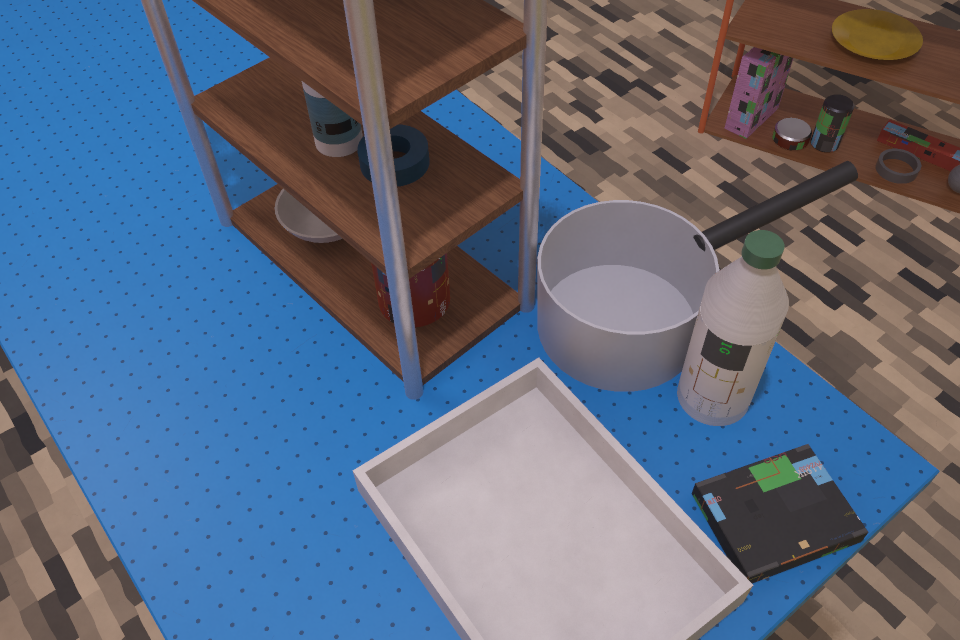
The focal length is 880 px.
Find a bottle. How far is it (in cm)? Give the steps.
Pixel: (734, 333)
Edges: (698, 312), (774, 342)
Size in pixels = sqrt((774 - 698)**2 + (342 - 312)**2) = 82 px
True size ~ 6.7 cm
Depth = focal length * true size / size in pixels = 880 * 6.7 / 82 = 71.9 cm
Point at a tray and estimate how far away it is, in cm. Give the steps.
Pixel: (545, 524)
Edges: (453, 625), (632, 457)
Size in pixels = sqrt((632 - 453)**2 + (625 - 457)**2) = 245 px
True size ~ 21.0 cm
Depth = focal length * true size / size in pixels = 880 * 21.0 / 245 = 75.4 cm
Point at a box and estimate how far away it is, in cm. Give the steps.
Pixel: (778, 513)
Edges: (716, 536), (838, 489)
Size in pixels = sqrt((838 - 716)**2 + (536 - 489)**2) = 131 px
True size ~ 11.8 cm
Depth = focal length * true size / size in pixels = 880 * 11.8 / 131 = 79.3 cm
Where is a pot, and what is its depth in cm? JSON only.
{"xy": [640, 283], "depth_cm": 93.2}
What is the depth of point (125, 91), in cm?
116.2
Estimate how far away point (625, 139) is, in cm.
211.9
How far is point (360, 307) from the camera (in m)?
0.910
